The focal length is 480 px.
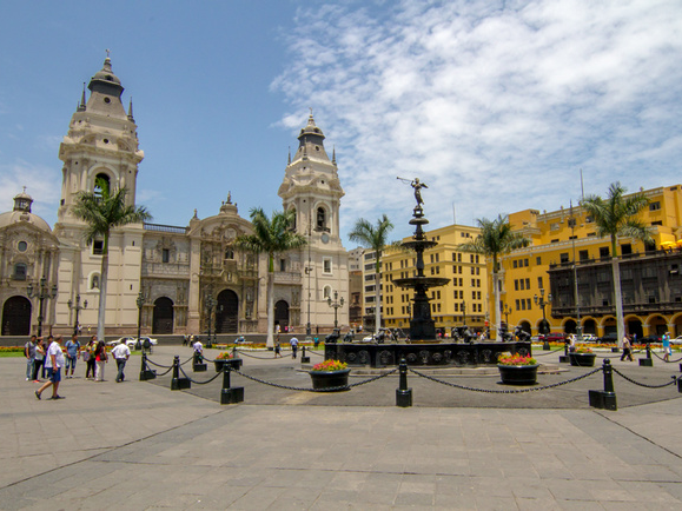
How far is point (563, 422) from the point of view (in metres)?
9.64

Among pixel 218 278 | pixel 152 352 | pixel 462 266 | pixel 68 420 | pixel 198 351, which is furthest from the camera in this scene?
pixel 462 266

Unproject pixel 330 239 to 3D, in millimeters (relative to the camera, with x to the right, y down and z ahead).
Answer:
(-1440, -2161, 65396)

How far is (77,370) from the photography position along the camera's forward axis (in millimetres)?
23049

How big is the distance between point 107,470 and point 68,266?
49597 mm

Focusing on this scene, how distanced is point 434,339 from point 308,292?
42799 mm

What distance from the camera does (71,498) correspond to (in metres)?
5.84

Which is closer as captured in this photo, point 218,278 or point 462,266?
point 218,278

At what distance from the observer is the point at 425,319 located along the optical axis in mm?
20506

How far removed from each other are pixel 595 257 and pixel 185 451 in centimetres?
5643

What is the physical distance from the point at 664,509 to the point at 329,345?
14500mm

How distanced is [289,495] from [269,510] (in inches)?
19.9

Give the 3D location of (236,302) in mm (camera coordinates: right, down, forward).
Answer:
(-12840, 5717, 58709)

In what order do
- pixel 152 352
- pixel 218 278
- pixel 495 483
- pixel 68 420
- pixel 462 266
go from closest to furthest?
1. pixel 495 483
2. pixel 68 420
3. pixel 152 352
4. pixel 218 278
5. pixel 462 266

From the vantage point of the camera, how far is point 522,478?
6.27 m

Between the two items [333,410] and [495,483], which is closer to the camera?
[495,483]

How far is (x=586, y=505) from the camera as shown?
5.34 meters

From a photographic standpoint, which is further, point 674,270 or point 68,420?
point 674,270

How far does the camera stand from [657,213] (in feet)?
170

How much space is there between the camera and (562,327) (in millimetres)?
57015

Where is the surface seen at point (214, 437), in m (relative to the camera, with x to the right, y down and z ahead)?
(-2.34, 3.38, 8.90)

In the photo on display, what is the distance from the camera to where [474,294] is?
259ft

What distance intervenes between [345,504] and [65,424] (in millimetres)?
7717
